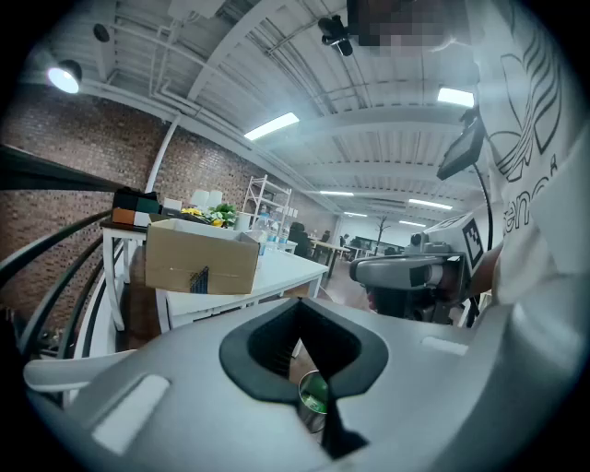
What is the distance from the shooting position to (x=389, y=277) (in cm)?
11.4

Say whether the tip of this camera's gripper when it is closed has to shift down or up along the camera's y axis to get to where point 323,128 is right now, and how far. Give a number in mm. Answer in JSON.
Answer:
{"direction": "up", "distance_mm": 1838}

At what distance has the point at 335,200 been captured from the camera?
15.991 feet

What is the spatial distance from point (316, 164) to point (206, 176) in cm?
286.2

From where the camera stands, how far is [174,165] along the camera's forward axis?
190.0cm

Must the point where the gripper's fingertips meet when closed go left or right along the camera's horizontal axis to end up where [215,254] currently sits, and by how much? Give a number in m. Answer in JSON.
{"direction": "left", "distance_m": 0.175}

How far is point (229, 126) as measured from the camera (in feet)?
6.961

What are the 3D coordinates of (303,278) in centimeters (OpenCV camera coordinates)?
(3.4, 20.0, 60.5)

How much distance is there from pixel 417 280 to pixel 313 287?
82.0 cm

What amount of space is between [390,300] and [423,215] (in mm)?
5755

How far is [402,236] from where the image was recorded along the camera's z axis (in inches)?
169.31

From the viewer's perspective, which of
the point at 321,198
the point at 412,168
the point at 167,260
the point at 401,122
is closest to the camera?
the point at 167,260

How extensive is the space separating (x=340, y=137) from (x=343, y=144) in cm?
21.3

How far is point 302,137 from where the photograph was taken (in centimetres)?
232.6

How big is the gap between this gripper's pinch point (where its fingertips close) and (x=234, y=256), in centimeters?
22.7

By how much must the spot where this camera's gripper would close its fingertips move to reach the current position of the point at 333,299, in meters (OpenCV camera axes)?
(0.576, 0.976, 1.936)

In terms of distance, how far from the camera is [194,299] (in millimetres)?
233

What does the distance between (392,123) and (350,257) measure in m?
4.301

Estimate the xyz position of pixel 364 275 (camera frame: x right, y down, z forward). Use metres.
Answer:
(0.066, 0.040, 0.123)

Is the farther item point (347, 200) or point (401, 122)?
point (347, 200)

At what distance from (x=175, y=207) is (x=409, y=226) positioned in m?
5.916

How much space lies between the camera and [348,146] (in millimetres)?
2632

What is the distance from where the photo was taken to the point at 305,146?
295.0cm

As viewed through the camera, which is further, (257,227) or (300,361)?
(300,361)

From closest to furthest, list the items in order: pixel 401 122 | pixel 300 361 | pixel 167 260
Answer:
pixel 167 260 → pixel 300 361 → pixel 401 122

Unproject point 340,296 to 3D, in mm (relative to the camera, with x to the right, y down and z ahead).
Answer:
(758, 1066, 2206)
